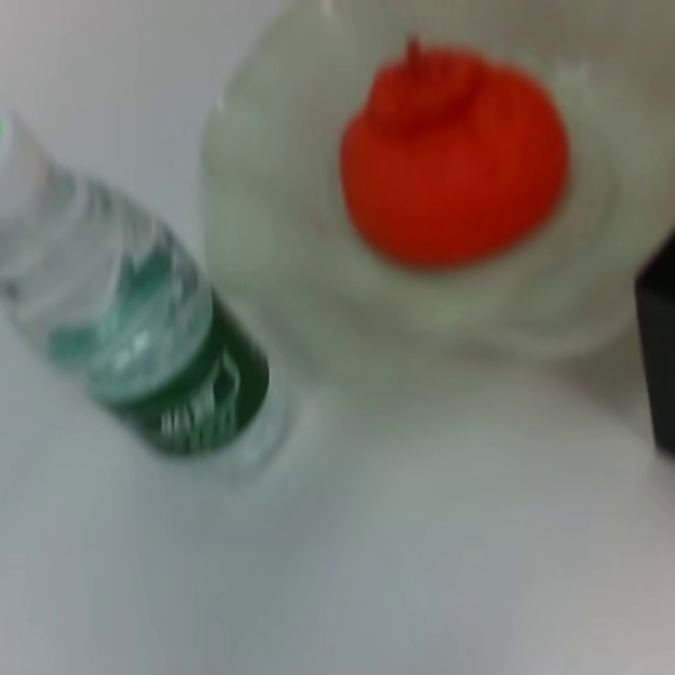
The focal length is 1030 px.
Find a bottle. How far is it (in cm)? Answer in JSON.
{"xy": [87, 273], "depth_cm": 30.1}
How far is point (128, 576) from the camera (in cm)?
40.2
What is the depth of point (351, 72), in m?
0.438
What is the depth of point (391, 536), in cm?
37.1
